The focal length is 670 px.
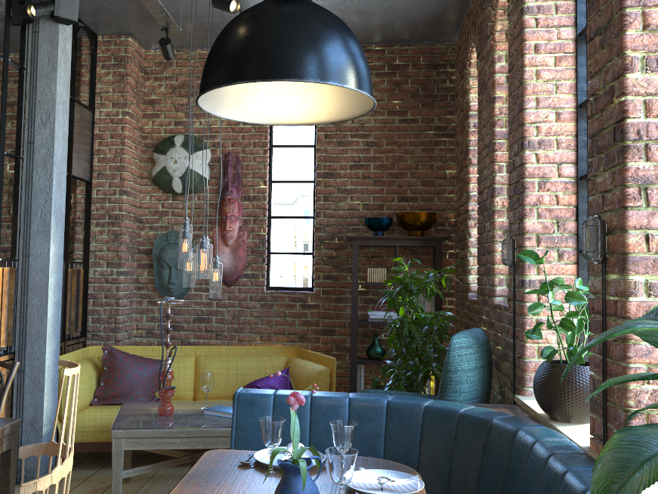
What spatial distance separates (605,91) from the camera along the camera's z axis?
2.16 meters

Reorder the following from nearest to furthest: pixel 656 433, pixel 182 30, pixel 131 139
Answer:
pixel 656 433
pixel 182 30
pixel 131 139

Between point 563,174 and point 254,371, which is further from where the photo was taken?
point 254,371

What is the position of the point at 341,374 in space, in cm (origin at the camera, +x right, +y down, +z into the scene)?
(10, 105, 555)

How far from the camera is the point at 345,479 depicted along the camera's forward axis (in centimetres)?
195

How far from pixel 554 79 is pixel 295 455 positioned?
223cm

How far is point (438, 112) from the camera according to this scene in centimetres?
560

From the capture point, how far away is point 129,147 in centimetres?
540

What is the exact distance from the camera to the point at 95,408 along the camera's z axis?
4.62 metres

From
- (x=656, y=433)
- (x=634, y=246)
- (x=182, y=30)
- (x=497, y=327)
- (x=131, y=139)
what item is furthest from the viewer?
(x=131, y=139)

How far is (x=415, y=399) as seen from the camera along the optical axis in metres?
3.02

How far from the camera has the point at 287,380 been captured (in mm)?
5162

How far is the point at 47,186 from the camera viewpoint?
13.7 ft

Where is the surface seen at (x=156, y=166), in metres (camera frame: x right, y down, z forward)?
(-1.48, -0.69, 5.60)

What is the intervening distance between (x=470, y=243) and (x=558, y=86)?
179 centimetres

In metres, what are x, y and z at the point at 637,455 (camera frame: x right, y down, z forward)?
(0.59, 0.40, 1.33)

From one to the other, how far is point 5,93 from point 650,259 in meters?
3.67

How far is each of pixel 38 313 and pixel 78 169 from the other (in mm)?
1413

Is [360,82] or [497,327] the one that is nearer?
[360,82]

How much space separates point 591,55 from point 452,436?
1557 mm

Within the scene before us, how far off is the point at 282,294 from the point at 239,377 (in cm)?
79

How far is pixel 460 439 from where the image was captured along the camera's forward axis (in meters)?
2.77

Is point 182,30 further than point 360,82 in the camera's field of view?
Yes
